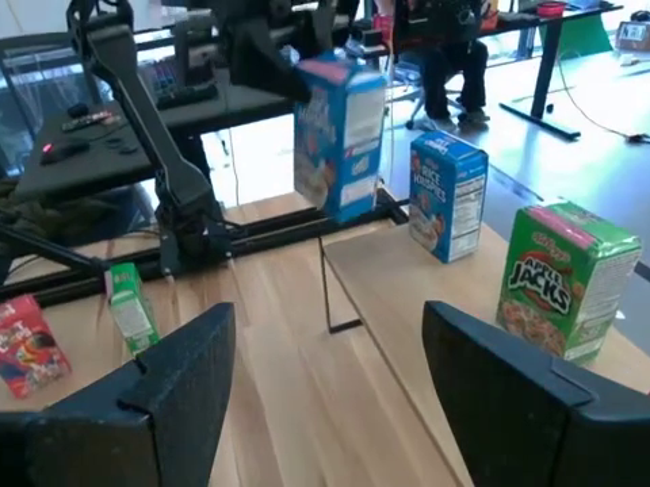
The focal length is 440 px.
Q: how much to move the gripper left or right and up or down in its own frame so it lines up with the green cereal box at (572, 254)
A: 0.184 meters right; 0.058 meters down
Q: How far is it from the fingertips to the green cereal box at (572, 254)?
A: 0.268 meters
